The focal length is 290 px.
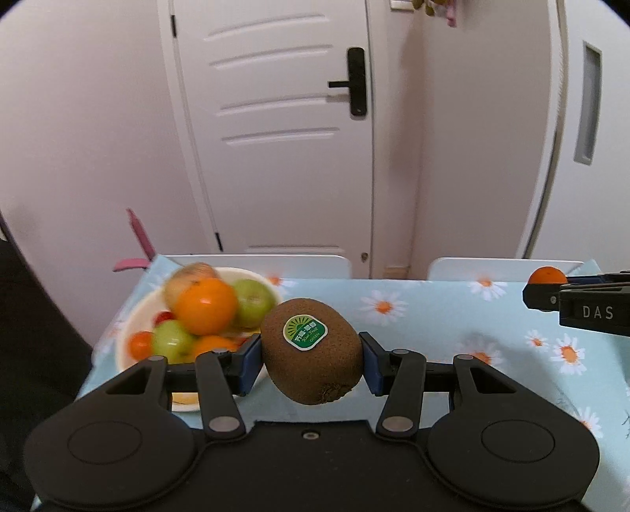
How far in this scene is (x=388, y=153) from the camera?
1078mm

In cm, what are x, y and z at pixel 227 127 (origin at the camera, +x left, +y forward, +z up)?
(34.5, 108.5, 60.6)

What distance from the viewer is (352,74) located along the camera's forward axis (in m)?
0.89

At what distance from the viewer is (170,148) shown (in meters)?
1.06

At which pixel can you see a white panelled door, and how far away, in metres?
[276, 130], 1.080 metres

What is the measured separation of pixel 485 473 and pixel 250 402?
25.2cm

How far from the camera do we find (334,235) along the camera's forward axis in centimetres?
136.1

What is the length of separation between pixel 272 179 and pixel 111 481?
126.8 centimetres

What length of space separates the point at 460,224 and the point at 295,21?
36.30 inches

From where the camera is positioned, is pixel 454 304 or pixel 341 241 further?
pixel 341 241

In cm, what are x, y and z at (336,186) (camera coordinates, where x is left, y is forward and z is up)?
(-10.7, 120.8, 36.4)

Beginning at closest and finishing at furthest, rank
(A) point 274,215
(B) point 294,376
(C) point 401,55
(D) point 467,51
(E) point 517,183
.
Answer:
(B) point 294,376 → (E) point 517,183 → (D) point 467,51 → (C) point 401,55 → (A) point 274,215

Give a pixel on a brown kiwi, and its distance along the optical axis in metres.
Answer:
(312,351), 0.124 metres

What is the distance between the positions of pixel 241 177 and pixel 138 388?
4.132ft

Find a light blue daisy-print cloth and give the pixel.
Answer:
(433, 315)

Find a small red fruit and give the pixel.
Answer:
(163, 316)

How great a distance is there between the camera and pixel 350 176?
116.8 centimetres

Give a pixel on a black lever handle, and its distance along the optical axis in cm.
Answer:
(356, 83), 90.8 cm

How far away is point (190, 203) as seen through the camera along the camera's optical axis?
1.27 metres

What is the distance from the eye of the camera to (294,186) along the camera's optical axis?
122.7 centimetres

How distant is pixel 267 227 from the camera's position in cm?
137.9

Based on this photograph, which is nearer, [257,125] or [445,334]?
[445,334]
